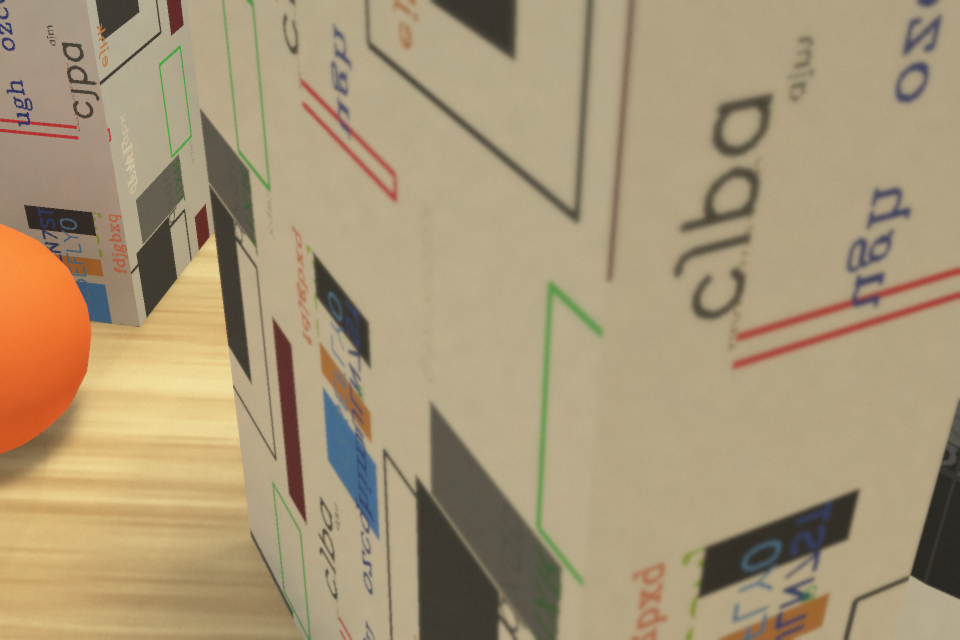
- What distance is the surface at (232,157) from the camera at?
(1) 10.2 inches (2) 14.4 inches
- (1)
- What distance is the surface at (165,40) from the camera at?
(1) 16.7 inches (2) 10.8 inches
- (1)
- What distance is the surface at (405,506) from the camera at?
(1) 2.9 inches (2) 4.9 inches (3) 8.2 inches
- (3)
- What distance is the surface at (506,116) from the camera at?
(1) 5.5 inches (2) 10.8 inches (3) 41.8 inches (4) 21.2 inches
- (1)
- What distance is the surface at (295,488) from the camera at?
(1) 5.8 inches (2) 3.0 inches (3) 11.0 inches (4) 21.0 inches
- (3)
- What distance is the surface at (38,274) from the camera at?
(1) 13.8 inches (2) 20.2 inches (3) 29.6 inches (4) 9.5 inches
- (1)
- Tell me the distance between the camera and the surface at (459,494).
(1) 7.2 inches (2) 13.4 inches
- (1)
